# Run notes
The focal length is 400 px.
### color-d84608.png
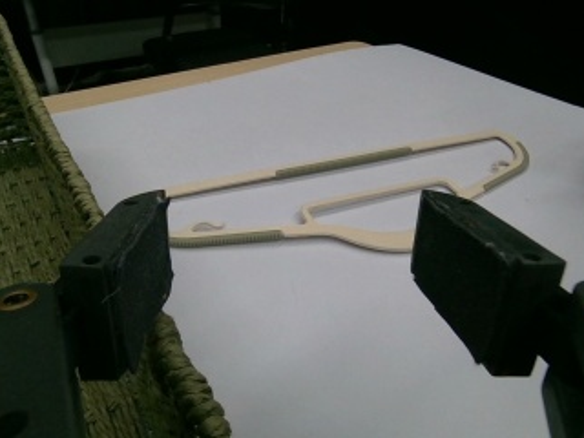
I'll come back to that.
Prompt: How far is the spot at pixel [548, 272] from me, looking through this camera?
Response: approximately 7.5 cm

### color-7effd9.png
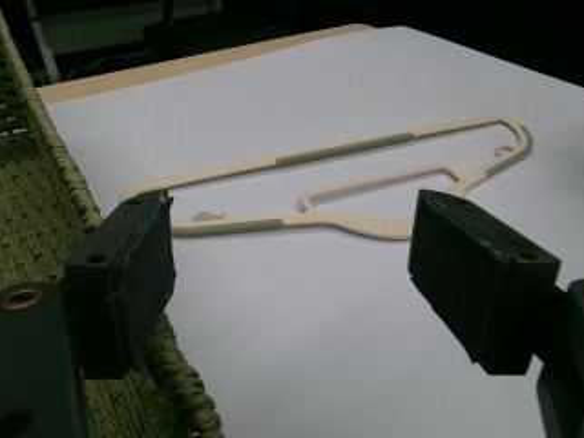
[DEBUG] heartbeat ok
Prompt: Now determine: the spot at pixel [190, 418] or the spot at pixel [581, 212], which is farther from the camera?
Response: the spot at pixel [581, 212]

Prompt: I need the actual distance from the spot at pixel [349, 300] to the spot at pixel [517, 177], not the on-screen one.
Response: approximately 23.3 cm

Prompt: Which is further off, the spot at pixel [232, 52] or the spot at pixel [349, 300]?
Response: the spot at pixel [232, 52]

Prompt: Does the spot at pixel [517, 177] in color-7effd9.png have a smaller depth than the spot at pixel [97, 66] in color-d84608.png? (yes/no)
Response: yes

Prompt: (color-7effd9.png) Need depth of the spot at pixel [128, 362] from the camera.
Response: approximately 7.4 cm

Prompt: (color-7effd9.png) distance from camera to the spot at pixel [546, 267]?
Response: approximately 7.3 cm

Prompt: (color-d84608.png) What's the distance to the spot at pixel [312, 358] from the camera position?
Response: approximately 22.9 cm

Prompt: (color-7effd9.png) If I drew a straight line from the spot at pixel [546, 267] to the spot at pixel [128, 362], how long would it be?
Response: approximately 7.9 cm

